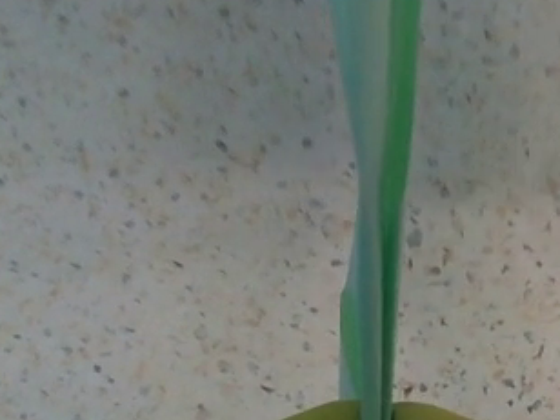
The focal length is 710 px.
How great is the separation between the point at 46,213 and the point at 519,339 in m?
0.14

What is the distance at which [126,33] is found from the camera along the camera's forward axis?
0.21 m

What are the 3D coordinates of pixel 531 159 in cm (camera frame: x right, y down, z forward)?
(6.3, -1.3, 17.1)

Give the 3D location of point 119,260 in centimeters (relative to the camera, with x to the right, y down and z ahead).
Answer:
(-4.7, 1.5, 21.7)

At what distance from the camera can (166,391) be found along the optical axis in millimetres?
211

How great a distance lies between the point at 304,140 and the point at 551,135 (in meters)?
0.07

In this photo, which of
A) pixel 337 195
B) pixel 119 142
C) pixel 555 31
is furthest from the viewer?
pixel 119 142

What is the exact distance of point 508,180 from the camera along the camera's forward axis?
173 mm

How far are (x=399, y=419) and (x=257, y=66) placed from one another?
0.14 meters

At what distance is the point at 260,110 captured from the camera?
7.83 inches

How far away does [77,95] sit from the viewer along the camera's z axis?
0.728 ft

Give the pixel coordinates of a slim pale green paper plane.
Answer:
[382, 88]

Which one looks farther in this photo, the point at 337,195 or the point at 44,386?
the point at 44,386

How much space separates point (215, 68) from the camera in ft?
0.67

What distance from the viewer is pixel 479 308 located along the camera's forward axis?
17.7cm

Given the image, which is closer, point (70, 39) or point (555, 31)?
point (555, 31)

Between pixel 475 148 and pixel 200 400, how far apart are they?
0.10m

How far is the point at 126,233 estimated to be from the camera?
0.22m
